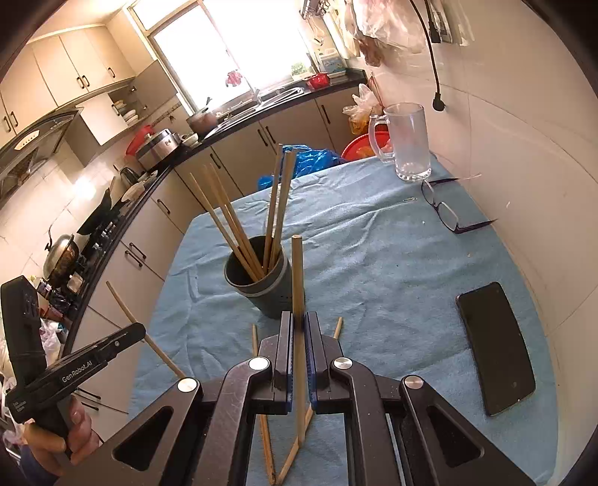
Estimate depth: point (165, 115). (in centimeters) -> Approximately 150.2 cm.
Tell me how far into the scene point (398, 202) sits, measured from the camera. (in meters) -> Around 0.383 m.
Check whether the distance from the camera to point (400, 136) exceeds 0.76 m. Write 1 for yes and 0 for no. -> 0
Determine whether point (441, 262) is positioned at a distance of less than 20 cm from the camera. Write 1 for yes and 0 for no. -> 0
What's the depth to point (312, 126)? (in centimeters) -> Around 123.6 cm.
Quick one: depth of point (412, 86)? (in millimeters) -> 544 mm or so.
